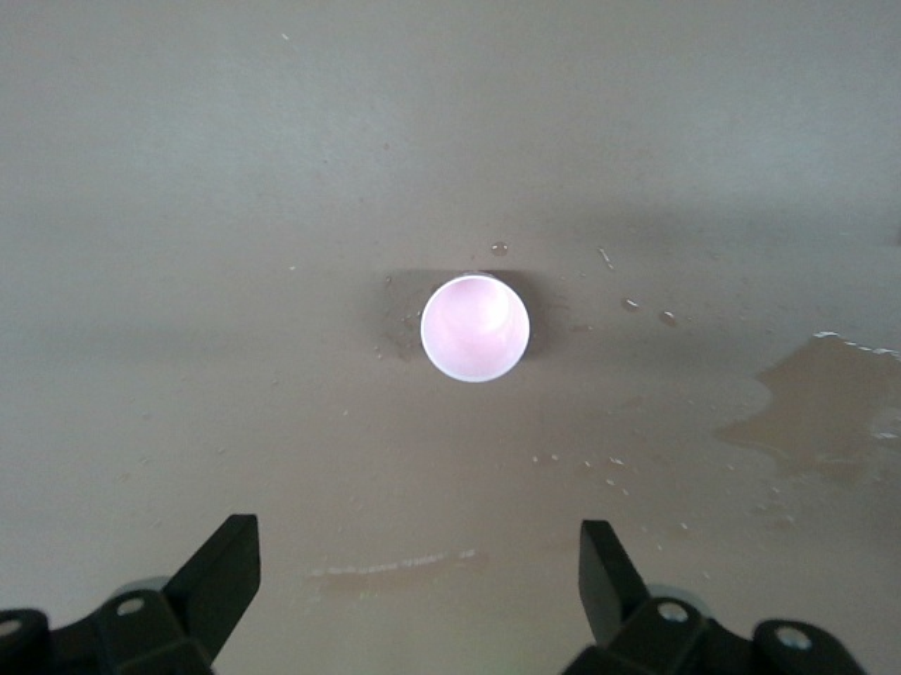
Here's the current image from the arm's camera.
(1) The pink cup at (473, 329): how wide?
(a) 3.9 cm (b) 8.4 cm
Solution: b
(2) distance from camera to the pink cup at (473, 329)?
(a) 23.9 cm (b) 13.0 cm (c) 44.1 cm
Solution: c
